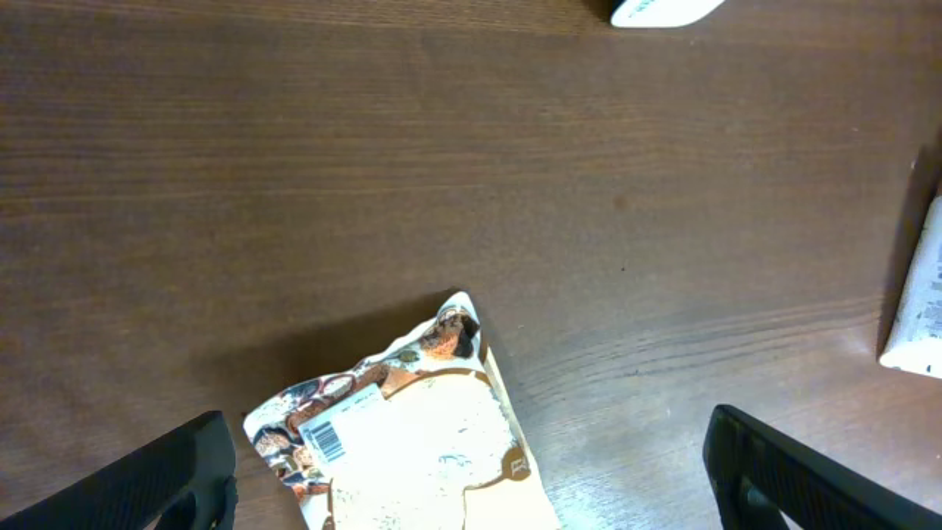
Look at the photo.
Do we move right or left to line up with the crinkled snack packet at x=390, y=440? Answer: It's left for the crinkled snack packet at x=390, y=440.
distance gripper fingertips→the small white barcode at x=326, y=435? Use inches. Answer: Approximately 8.0 inches.
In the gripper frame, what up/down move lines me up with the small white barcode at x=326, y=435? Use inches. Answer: It's 5.3 inches down in the gripper's frame.
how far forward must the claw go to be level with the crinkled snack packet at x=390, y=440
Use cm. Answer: It's 14.2 centimeters.
